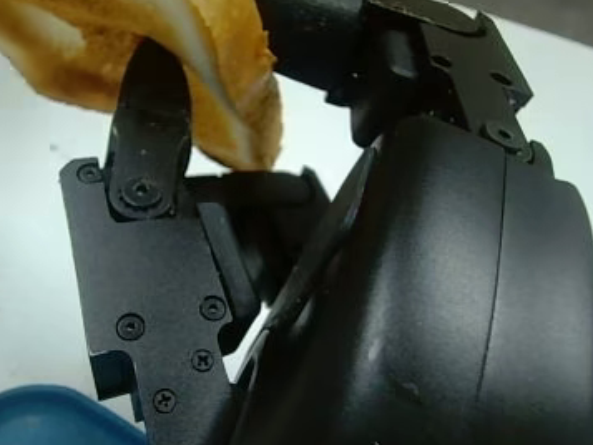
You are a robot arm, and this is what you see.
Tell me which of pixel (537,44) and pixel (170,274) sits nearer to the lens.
Pixel (170,274)
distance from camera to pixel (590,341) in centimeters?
6.3 cm
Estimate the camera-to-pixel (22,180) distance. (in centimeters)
24.9 cm
